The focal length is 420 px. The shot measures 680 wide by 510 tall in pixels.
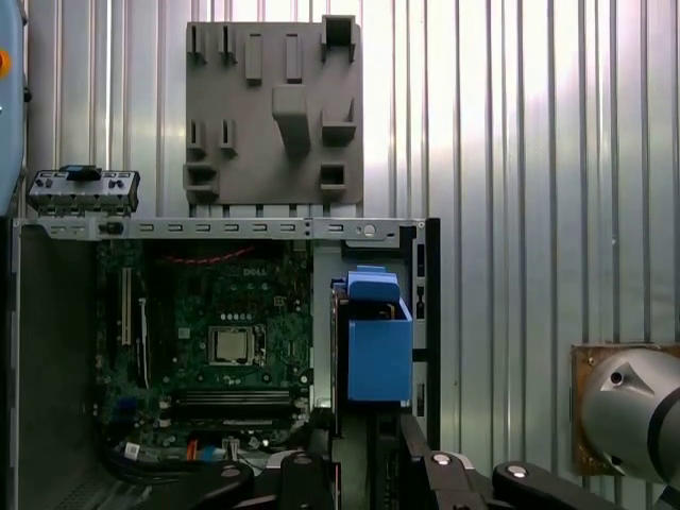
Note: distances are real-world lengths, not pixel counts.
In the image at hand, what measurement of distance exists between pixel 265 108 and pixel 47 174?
0.23m

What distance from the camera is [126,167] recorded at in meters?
0.49

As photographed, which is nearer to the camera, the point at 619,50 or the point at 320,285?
the point at 320,285

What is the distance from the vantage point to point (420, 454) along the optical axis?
11.8cm

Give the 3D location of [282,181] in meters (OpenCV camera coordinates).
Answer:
(-0.069, -0.093, 0.496)

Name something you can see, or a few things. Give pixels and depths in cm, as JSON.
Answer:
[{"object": "blue plastic rails", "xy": [380, 355], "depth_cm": 13.2}]

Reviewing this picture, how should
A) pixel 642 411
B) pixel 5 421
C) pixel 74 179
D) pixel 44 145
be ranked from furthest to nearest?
1. pixel 44 145
2. pixel 642 411
3. pixel 74 179
4. pixel 5 421

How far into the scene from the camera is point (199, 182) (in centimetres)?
47.3

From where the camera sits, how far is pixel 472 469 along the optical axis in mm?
113

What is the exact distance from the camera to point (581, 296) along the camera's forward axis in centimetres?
51.2

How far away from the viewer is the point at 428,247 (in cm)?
33.7

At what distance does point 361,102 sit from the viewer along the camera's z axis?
504 mm

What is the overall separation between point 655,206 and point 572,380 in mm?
241

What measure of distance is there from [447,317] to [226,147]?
324 millimetres

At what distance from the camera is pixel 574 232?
513 millimetres

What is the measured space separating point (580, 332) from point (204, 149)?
1.644 ft

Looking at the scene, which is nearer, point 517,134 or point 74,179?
point 74,179

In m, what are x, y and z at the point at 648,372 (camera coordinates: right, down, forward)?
(0.338, 0.123, 0.455)
